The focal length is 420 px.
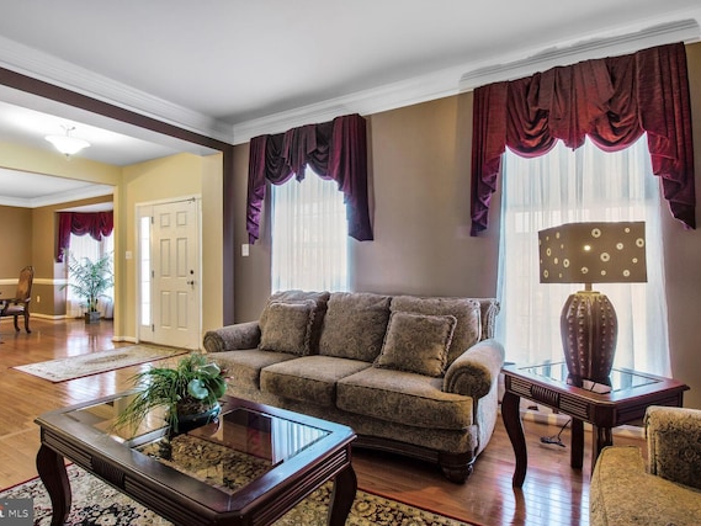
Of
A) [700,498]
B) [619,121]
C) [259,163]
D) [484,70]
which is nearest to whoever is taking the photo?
[700,498]

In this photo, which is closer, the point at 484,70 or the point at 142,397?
the point at 142,397

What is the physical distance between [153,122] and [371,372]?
3.06 meters

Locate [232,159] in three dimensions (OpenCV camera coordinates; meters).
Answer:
(-1.32, -1.16, 4.61)

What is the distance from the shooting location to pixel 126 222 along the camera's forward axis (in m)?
6.08

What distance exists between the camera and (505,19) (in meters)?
2.64

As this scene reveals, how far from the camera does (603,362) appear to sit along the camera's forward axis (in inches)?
79.3

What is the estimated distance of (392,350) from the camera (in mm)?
2713

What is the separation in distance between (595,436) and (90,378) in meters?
4.35

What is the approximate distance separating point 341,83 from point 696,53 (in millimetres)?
2383

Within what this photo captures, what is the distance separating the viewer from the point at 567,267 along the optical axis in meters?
2.06

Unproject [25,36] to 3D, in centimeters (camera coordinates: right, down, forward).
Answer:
(-216, -151, 272)

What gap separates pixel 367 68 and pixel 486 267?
5.91 ft

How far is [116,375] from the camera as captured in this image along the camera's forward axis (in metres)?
4.27

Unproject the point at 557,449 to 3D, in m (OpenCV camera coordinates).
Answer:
(1.27, 1.14, 2.57)

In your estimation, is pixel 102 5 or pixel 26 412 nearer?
pixel 102 5

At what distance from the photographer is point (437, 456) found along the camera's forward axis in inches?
86.9

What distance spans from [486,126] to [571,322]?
1.65 meters

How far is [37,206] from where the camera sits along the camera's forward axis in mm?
8837

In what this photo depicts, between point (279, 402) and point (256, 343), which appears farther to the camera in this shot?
point (256, 343)

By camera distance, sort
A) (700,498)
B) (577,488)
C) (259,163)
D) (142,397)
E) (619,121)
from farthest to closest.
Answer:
(259,163), (619,121), (577,488), (142,397), (700,498)

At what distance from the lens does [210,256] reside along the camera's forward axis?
15.1 ft

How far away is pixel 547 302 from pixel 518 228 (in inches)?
22.3
